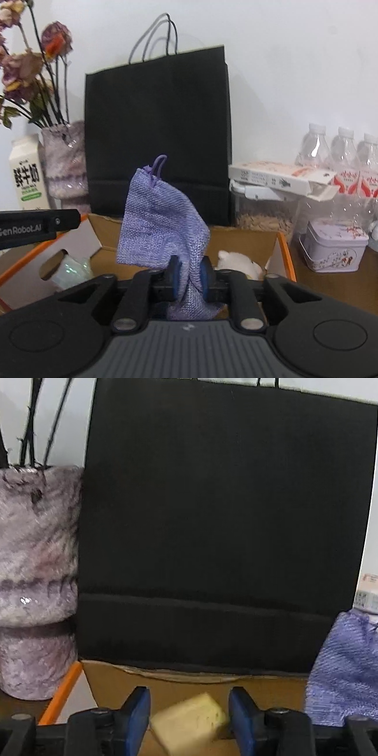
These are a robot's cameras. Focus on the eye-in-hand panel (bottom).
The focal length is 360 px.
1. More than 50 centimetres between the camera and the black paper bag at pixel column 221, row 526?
no
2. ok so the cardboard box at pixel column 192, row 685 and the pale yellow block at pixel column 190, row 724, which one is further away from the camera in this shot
the cardboard box
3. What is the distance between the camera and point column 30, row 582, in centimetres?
30.1 centimetres
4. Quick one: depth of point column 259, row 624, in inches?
12.5 inches
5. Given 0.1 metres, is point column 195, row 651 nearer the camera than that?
no
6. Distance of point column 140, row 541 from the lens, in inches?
12.1 inches
